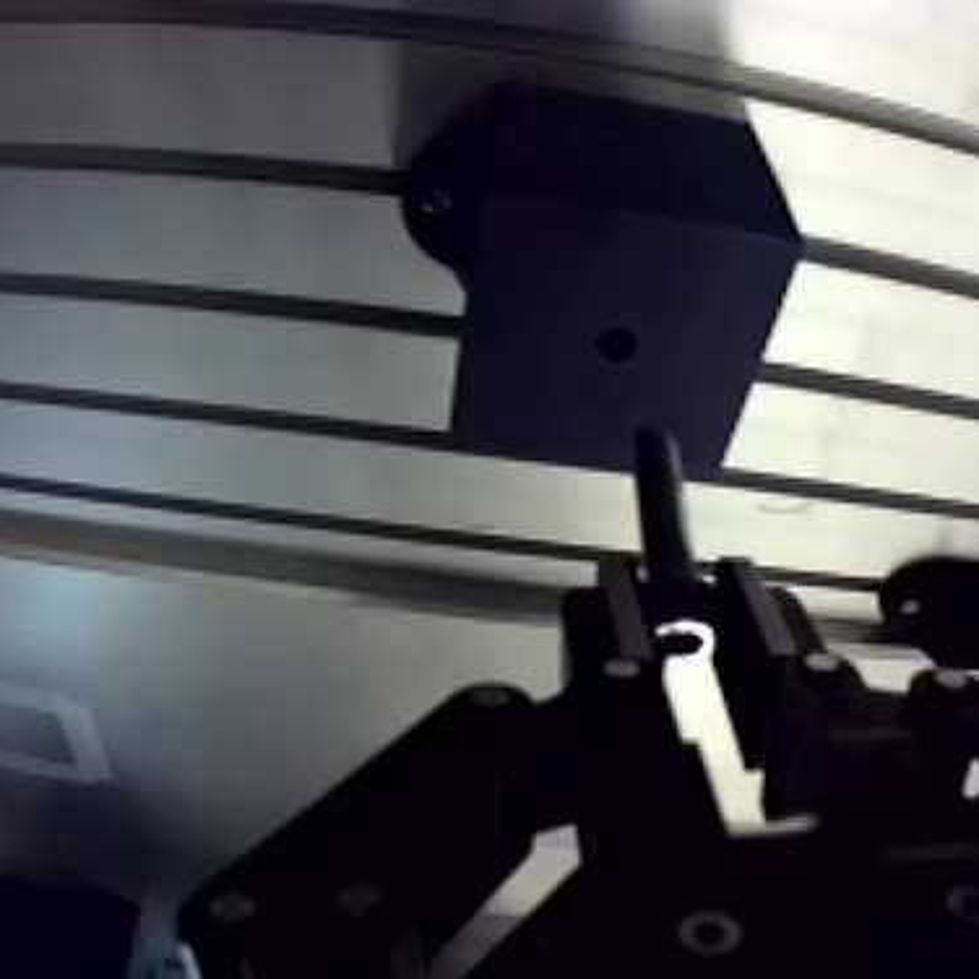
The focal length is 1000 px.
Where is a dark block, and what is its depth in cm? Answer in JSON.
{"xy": [618, 214], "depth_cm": 21.5}
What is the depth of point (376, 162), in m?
0.28
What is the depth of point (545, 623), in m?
0.41
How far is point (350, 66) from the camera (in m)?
0.26
